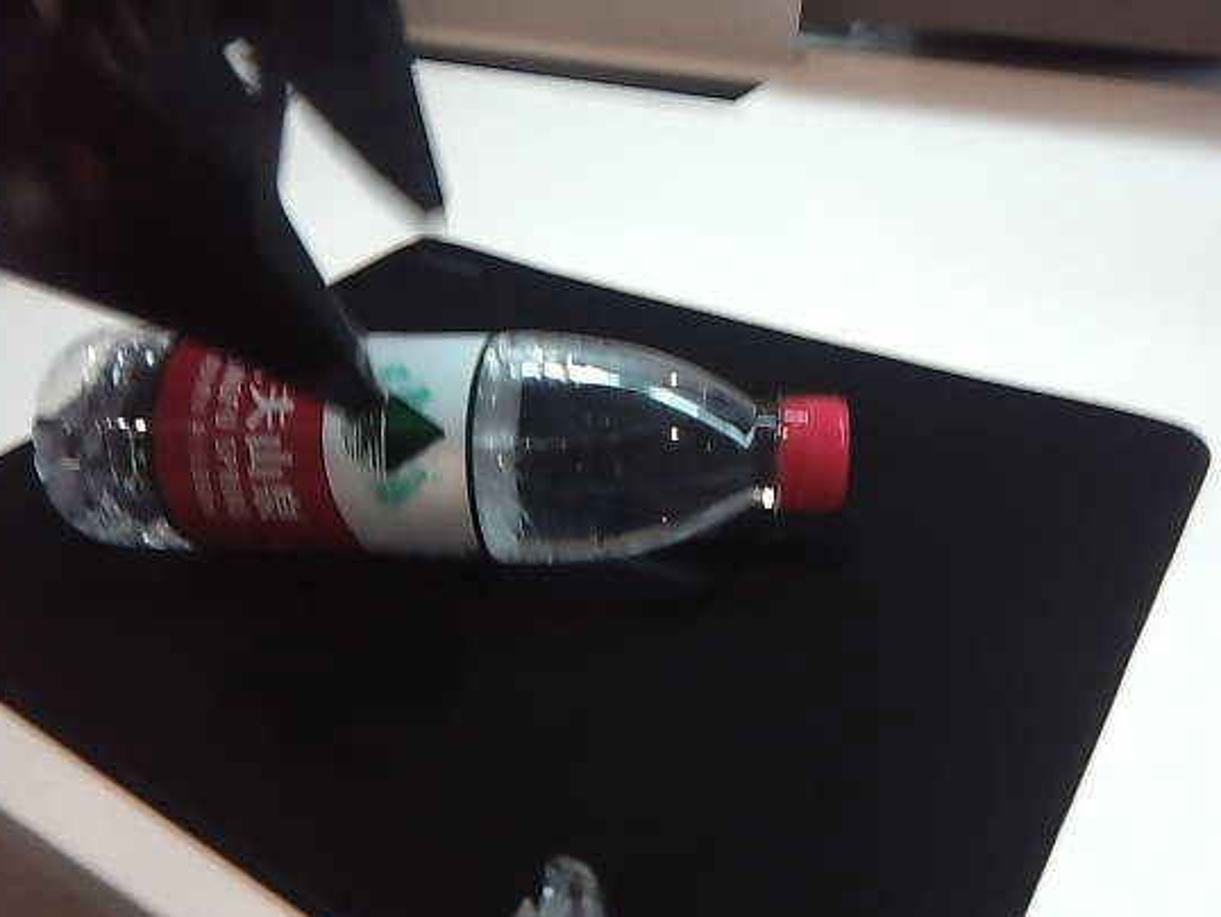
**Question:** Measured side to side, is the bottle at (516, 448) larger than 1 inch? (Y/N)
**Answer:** Y

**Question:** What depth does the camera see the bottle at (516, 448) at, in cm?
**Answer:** Maybe 26.9 centimeters.

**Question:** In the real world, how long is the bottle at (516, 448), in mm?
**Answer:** Around 220 millimeters, longest side.

